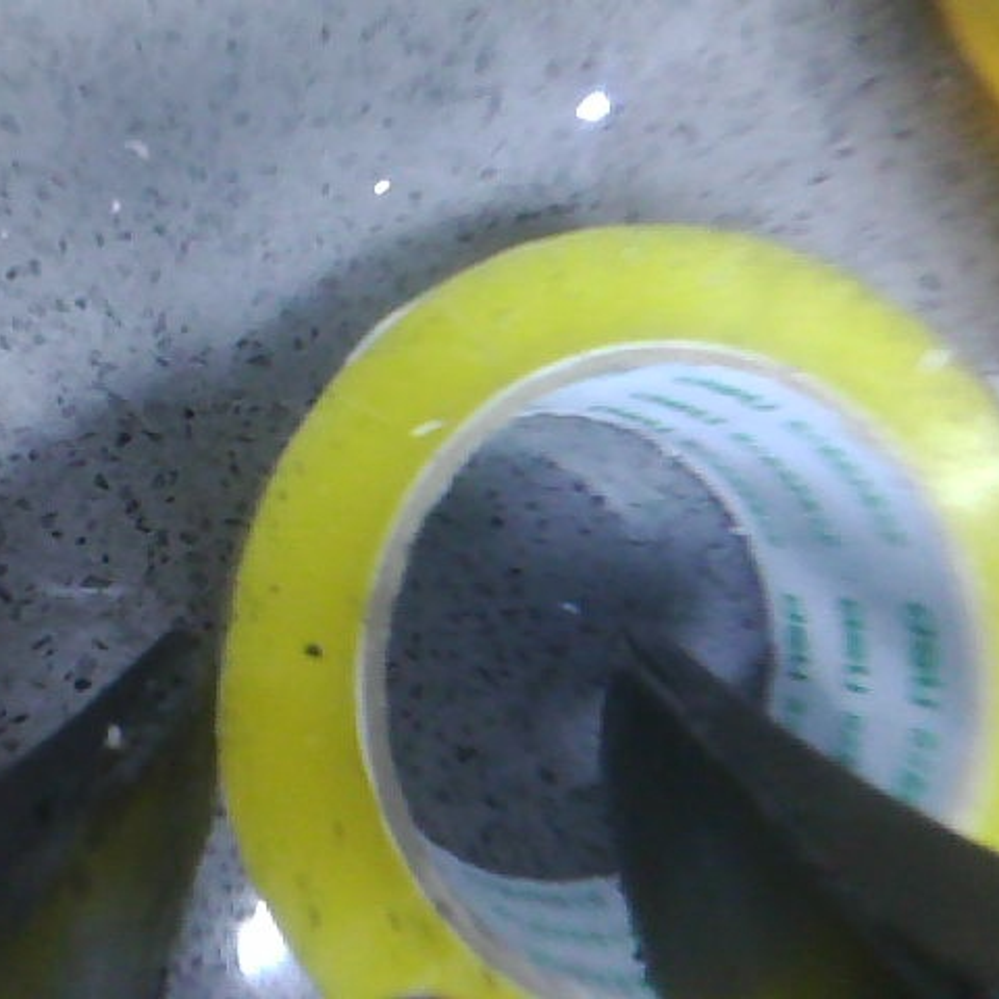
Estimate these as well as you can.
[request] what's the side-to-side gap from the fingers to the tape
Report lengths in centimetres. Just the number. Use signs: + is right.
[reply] +6.1
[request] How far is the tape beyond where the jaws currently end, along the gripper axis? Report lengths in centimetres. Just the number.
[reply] 2.7
